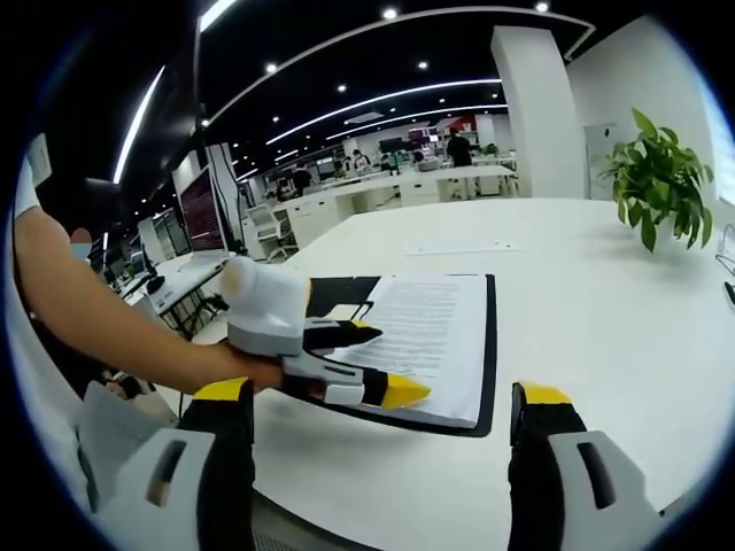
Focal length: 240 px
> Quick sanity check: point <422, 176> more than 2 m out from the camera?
Yes.
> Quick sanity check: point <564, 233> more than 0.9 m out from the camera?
No.
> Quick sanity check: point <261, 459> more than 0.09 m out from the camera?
Yes.
